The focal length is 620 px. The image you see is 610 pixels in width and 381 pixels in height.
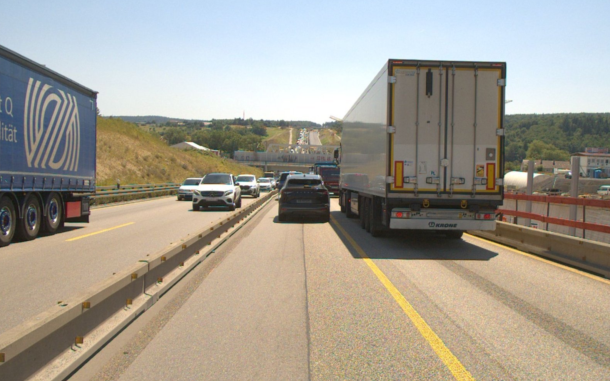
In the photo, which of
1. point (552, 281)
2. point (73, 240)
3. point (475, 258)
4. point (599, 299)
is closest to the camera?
point (599, 299)

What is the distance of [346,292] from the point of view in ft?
27.2

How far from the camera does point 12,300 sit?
7542mm

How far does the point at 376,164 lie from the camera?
50.8 feet

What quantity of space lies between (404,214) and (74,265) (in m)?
6.62

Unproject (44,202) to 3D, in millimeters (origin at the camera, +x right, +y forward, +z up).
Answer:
(-6270, 15063, -266)

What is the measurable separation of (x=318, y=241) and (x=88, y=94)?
8097mm

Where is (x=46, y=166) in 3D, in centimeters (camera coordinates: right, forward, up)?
(-616, 1490, 56)

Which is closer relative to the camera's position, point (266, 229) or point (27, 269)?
point (27, 269)

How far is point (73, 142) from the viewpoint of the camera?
16.7 m

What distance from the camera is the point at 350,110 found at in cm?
2322

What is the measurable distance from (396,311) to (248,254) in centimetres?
549

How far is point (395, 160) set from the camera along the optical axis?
1289 cm

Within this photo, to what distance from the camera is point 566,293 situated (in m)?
8.48

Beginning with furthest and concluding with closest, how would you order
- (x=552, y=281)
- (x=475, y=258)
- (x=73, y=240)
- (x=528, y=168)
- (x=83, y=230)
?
(x=528, y=168) > (x=83, y=230) > (x=73, y=240) > (x=475, y=258) > (x=552, y=281)

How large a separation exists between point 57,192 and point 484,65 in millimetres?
10846

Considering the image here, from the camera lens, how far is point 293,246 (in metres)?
13.9

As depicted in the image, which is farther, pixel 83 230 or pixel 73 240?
pixel 83 230

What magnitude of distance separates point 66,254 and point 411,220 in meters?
6.97

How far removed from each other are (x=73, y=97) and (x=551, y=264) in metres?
12.6

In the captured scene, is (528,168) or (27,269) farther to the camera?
(528,168)

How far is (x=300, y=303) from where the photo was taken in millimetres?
7577

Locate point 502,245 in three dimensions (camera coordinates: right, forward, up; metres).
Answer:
(4.67, 14.63, -1.25)
